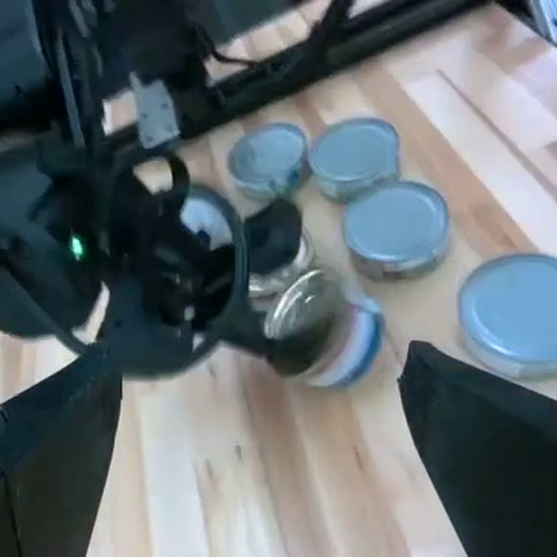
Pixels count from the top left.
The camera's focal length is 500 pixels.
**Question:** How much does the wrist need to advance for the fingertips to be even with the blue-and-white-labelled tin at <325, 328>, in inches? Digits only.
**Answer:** 8.4

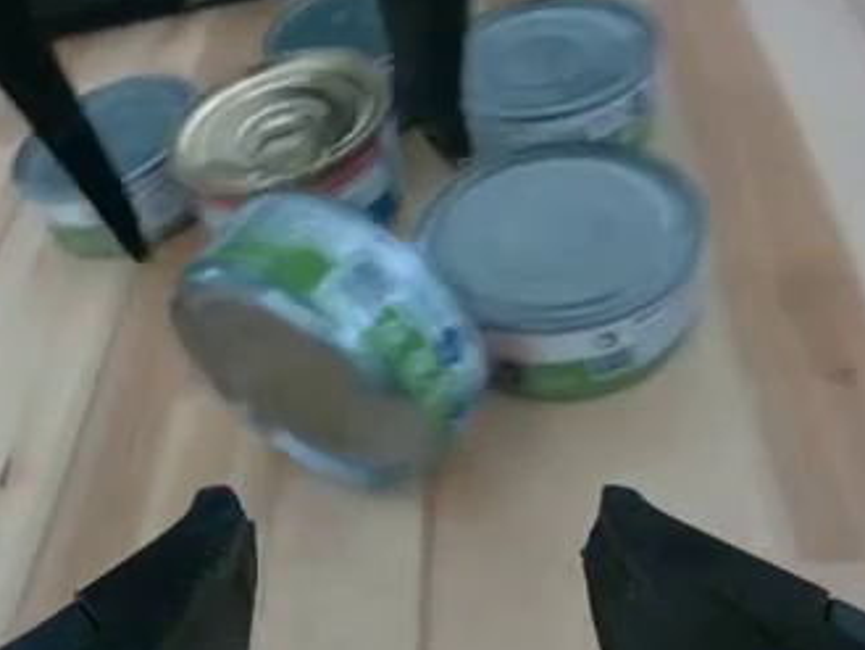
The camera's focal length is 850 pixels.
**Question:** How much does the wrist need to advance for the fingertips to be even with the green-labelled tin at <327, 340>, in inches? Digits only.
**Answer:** 3.3

